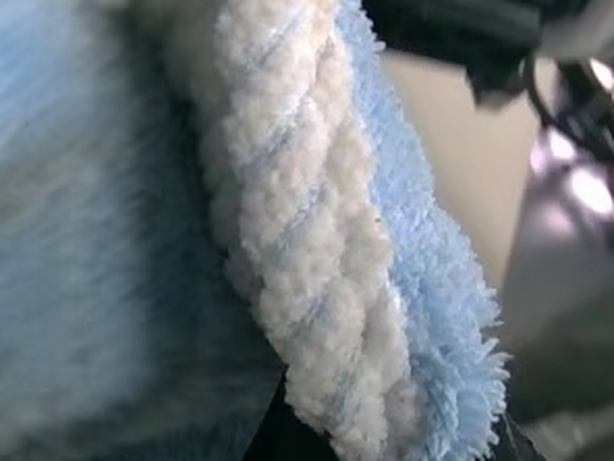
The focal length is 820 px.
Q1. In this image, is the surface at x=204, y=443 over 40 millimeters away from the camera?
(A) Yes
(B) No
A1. A

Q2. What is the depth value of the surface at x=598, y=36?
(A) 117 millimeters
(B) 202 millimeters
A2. B

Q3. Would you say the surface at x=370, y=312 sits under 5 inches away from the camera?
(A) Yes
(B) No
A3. A

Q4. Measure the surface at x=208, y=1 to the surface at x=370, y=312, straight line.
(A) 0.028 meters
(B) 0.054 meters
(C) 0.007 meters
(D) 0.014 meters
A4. A

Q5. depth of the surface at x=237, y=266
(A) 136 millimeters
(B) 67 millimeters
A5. B

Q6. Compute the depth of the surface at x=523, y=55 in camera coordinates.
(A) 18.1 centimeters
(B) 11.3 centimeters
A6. A

